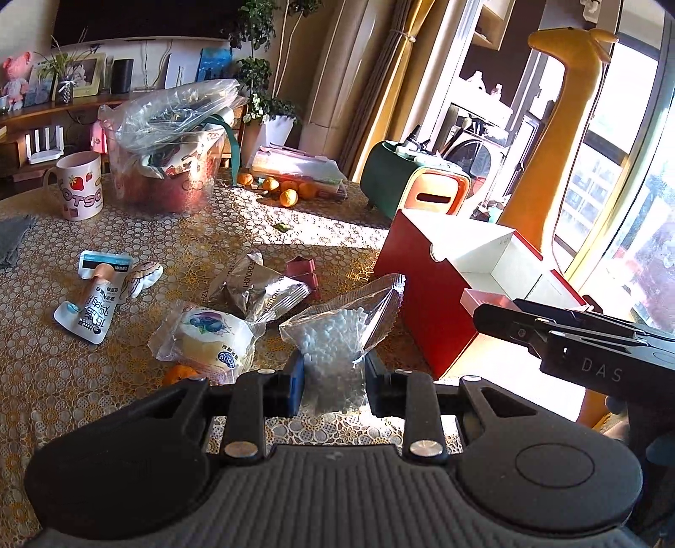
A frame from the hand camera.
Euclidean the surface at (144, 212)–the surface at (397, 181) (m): 0.441
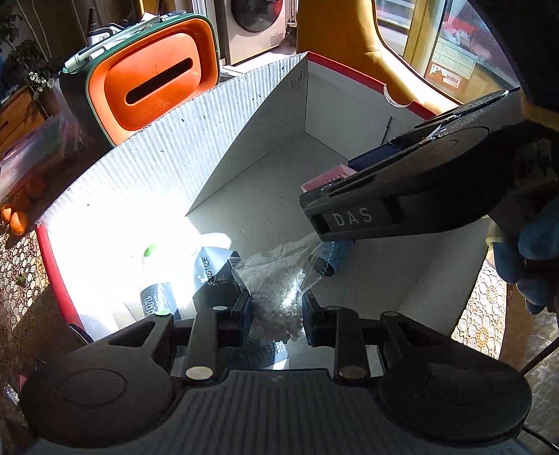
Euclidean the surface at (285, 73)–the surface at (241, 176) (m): 0.113
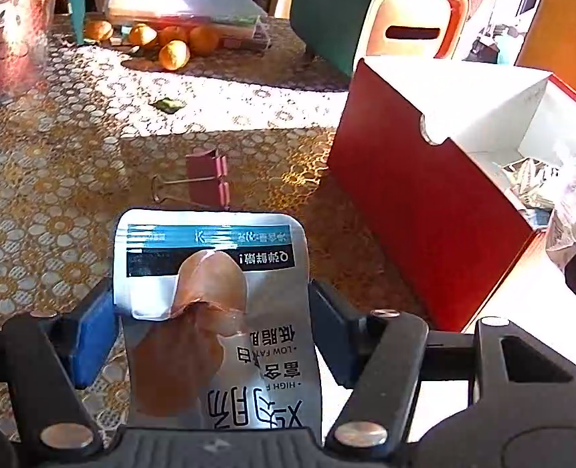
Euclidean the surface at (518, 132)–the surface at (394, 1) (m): 0.209
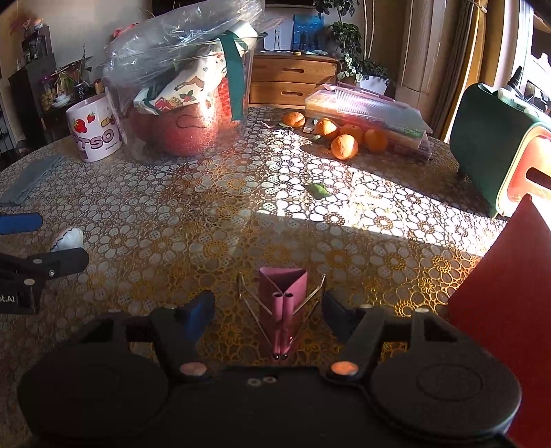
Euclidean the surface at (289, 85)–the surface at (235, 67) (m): 1.310
